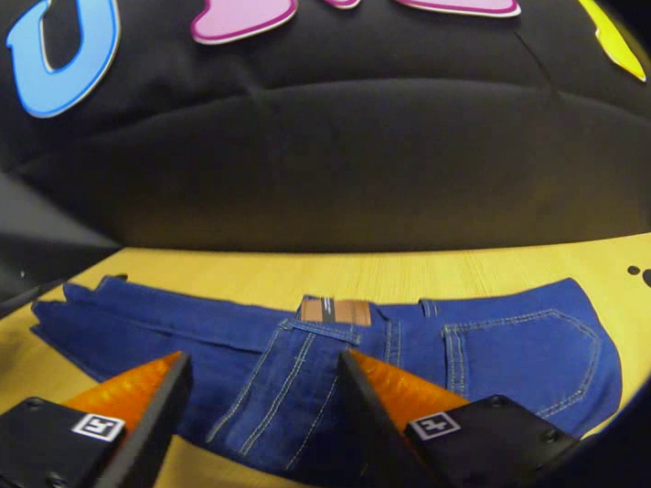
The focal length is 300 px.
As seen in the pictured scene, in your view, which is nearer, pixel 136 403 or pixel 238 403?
pixel 136 403

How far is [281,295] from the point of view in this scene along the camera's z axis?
36.8cm

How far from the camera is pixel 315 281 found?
0.387 m

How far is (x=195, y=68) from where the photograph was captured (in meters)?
0.268

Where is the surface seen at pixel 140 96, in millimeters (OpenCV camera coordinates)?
(-243, -234, 294)

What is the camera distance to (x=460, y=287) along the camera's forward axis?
1.092ft

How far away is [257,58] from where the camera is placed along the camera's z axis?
257mm

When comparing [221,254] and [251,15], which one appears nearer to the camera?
[251,15]

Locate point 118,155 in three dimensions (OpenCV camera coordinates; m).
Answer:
(-0.336, -0.167, 0.373)

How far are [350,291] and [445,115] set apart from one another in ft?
0.847

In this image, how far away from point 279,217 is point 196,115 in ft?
0.658

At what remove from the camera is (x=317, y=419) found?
170mm

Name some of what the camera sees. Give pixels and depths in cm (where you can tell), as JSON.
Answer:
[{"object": "jeans", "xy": [313, 359], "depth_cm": 21.8}, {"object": "back pocket", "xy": [524, 350]}]

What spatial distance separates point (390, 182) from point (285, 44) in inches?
8.59

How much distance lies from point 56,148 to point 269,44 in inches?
19.24

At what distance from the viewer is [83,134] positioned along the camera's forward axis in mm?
341

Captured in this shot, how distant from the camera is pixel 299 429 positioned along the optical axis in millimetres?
163

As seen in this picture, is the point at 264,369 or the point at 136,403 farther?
the point at 264,369
